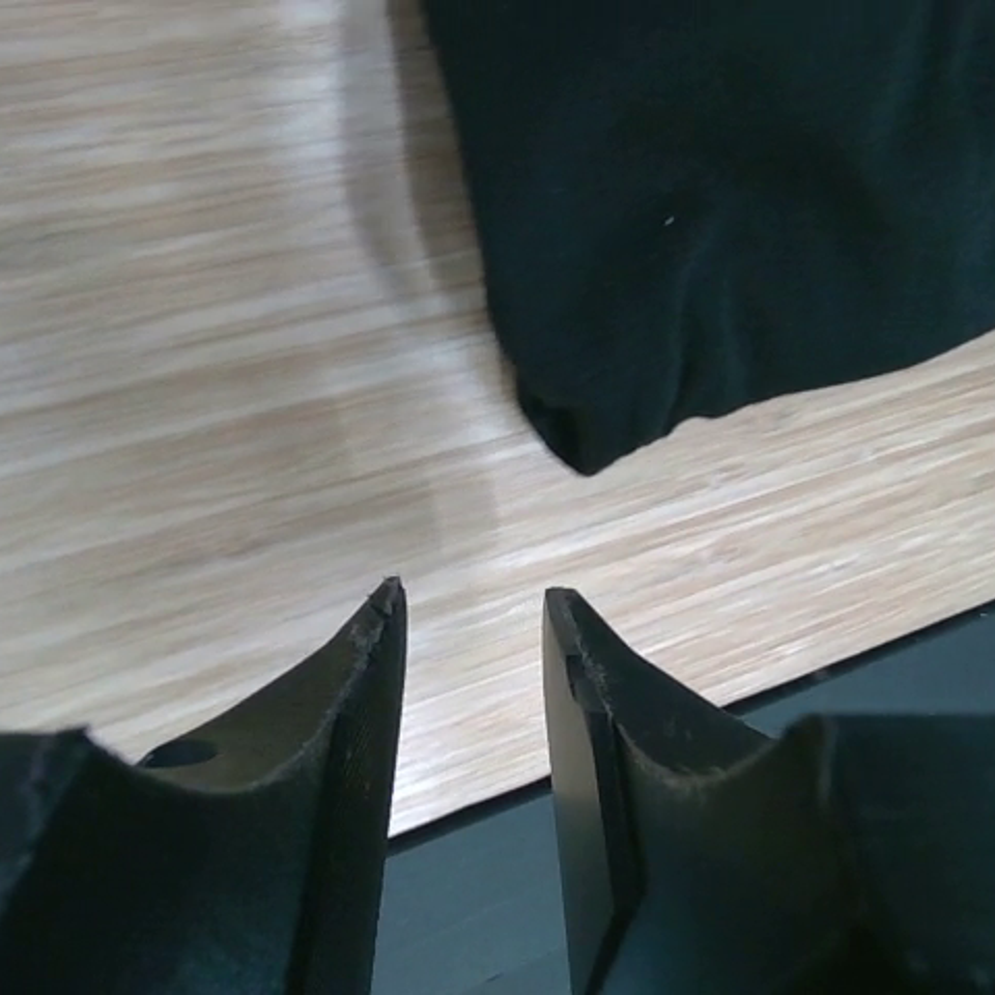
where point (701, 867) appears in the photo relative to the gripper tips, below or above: below
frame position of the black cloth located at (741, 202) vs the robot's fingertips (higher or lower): higher
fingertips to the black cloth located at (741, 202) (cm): 9.5
